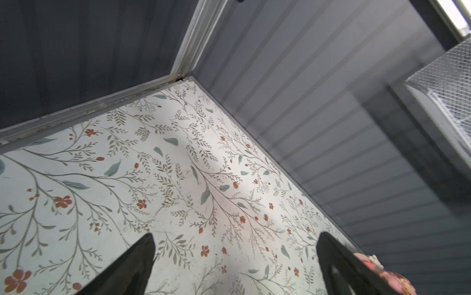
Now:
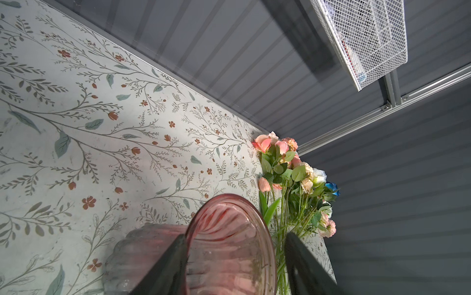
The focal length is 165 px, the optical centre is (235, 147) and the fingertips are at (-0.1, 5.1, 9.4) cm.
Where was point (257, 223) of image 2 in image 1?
out of view
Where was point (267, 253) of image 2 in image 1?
out of view
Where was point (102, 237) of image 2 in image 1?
[203, 291]
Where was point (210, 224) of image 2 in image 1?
out of view
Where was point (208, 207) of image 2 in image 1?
out of view
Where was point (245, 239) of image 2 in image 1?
out of view
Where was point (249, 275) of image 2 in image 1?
out of view
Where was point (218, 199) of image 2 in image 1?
out of view
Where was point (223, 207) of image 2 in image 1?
out of view
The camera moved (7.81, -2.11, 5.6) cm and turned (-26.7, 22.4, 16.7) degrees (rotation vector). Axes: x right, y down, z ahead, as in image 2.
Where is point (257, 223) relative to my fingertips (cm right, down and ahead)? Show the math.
Match in image 1: out of view, so can't triangulate
Depth ≈ 16.3 cm
Right of the camera ≈ 2.1 cm
Down from the camera ≈ 7.0 cm
Offset = (right, down, depth) − fingertips = (2.1, 7.0, 16.3) − (-0.1, 5.1, 9.4) = (2.2, 1.9, 6.9) cm
Would closing now pinch that exact spot? no
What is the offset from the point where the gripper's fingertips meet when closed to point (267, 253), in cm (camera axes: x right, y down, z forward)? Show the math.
Match in image 1: out of view, so can't triangulate
Depth ≈ 15.7 cm
Right of the camera ≈ 3.0 cm
Down from the camera ≈ 9.4 cm
Offset = (right, down, depth) − fingertips = (3.0, 9.4, 15.7) − (-0.1, 5.1, 9.4) = (3.1, 4.3, 6.3) cm
Would closing now pinch that exact spot? no
